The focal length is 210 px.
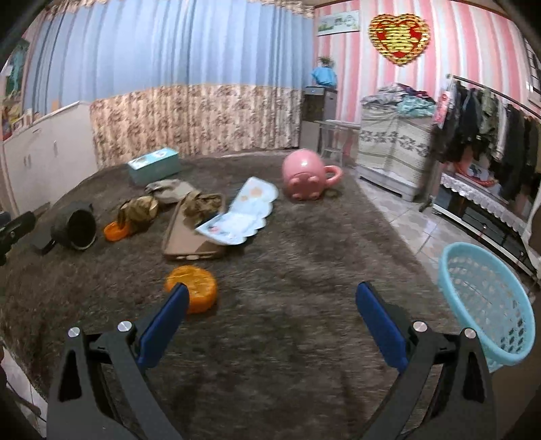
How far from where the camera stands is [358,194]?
386mm

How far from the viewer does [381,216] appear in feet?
1.051

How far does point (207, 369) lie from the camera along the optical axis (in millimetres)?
117

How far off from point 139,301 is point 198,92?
8.415 feet

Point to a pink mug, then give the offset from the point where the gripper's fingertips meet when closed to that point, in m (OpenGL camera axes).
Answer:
(304, 179), offset (0.051, 0.104, -0.199)

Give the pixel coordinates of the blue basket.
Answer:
[487,301]

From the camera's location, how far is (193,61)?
1.755 metres

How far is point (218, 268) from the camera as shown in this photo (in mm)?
208

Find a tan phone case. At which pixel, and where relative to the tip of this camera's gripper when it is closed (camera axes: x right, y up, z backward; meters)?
(186, 237), offset (-0.108, 0.017, -0.117)

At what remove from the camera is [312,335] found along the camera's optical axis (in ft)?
0.486

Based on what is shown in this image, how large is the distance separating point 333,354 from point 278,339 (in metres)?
0.046

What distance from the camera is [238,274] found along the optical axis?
20.3cm

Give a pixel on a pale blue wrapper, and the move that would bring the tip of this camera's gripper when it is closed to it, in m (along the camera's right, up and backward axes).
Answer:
[241,217], offset (-0.042, 0.043, -0.152)

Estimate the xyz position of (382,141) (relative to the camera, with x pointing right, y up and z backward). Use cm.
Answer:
(109.3, 79.2, -174.7)

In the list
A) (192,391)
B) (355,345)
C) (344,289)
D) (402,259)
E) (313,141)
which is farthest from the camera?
(313,141)

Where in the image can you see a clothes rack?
(490,135)

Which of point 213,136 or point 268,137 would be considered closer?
point 213,136

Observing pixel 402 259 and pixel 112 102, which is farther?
pixel 112 102

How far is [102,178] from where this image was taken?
1.342ft

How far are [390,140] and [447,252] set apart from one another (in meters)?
1.873

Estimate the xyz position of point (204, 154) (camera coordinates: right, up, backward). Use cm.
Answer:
(-86.6, 87.3, -248.7)

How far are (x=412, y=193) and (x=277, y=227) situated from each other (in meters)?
1.958
